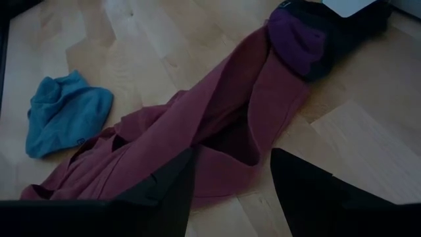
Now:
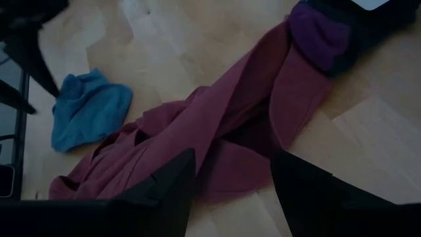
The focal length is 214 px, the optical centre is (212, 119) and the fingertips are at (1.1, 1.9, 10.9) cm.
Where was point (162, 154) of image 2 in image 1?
[140, 160]
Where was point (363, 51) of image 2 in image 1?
[340, 57]
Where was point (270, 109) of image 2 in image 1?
[249, 114]
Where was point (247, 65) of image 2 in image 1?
[224, 70]
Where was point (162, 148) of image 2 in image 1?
[140, 154]
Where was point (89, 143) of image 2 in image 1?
[67, 148]
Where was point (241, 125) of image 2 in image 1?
[220, 130]
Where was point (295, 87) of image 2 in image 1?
[274, 92]
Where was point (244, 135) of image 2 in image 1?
[222, 140]
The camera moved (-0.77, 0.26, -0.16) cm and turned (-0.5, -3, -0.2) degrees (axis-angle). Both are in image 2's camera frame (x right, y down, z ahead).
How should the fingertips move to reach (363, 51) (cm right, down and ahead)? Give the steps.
Same point in image 1: (340, 57)
Lens distortion: small
Corrected for the turn = (340, 57) rotated by (0.5, 3, 0.2) degrees = (356, 53)
Disparity in x = 356 − 363 = -7 px, too small to triangulate
Depth ≈ 19.0 cm
Right of the camera ≈ 13.6 cm
Down from the camera ≈ -6.1 cm
From the fingertips = (right, down, depth) − fingertips = (13.6, -6.1, 19.0) − (1.1, 1.9, 10.9) = (12.5, -8.0, 8.1) cm
Between the fingers? no
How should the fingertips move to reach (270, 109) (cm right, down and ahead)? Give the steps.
Same point in image 1: (249, 114)
Lens distortion: small
Corrected for the turn = (249, 114) rotated by (0.5, 3, 0.2) degrees = (261, 112)
Disparity in x = 261 − 270 = -9 px, too small to triangulate
Depth ≈ 15.9 cm
Right of the camera = (x − centre x) × depth ÷ focal length = (270 − 212) × 15.9 ÷ 214 = 4.3 cm
Down from the camera = (y − centre y) × depth ÷ focal length = (109 − 119) × 15.9 ÷ 214 = -0.7 cm
From the fingertips = (right, down, depth) − fingertips = (4.3, -0.7, 15.9) − (1.1, 1.9, 10.9) = (3.2, -2.6, 5.0) cm
Between the fingers? no
